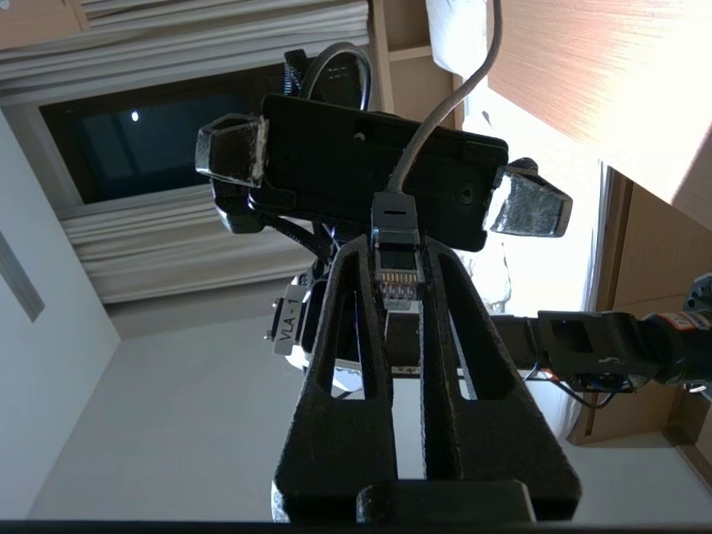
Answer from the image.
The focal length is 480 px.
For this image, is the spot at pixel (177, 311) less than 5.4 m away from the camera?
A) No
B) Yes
B
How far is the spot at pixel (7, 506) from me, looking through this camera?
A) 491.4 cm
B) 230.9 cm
B
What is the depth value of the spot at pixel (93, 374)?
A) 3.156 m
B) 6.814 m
A
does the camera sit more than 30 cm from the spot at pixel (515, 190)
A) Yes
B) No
B
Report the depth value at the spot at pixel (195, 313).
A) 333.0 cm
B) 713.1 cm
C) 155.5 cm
A
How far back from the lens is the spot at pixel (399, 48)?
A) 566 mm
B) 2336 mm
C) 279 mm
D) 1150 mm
B
